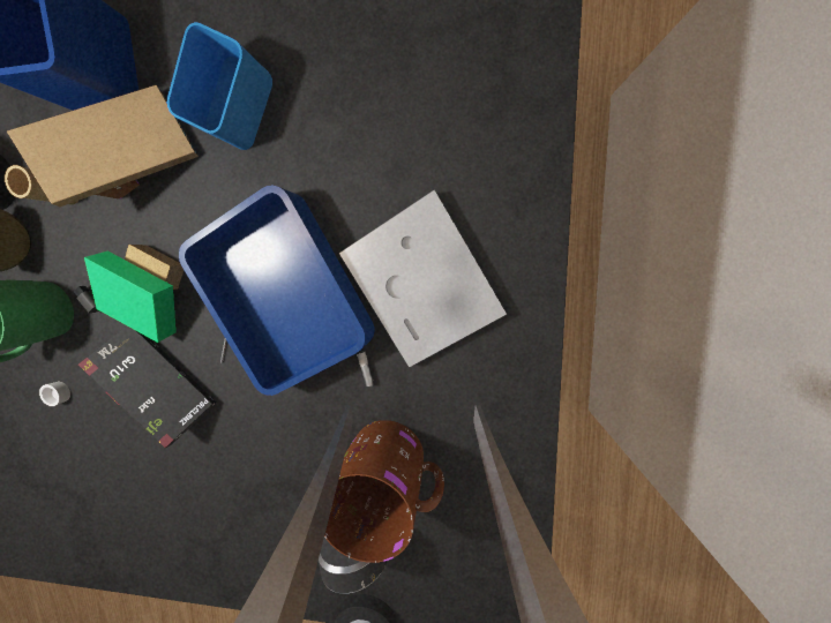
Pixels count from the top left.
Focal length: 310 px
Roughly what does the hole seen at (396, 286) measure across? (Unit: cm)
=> 3
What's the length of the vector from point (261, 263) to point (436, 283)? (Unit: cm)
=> 22
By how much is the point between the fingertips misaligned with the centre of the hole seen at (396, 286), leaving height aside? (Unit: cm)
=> 7
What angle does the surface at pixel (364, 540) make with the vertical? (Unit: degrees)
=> 0
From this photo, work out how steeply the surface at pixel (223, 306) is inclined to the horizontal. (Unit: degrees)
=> 90
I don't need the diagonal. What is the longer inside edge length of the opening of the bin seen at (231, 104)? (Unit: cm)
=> 9
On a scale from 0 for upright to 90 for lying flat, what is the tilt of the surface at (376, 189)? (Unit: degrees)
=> 90
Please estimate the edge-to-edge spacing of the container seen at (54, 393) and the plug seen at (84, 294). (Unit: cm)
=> 14
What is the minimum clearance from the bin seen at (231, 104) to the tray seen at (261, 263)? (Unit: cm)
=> 7
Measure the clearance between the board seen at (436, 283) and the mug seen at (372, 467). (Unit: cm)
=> 8
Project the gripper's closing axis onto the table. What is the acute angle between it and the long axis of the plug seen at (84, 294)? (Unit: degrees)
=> 52
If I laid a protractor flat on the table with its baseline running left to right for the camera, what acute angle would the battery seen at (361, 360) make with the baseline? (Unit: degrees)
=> 75
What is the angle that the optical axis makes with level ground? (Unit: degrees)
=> 78
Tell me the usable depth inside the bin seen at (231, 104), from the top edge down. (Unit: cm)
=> 5
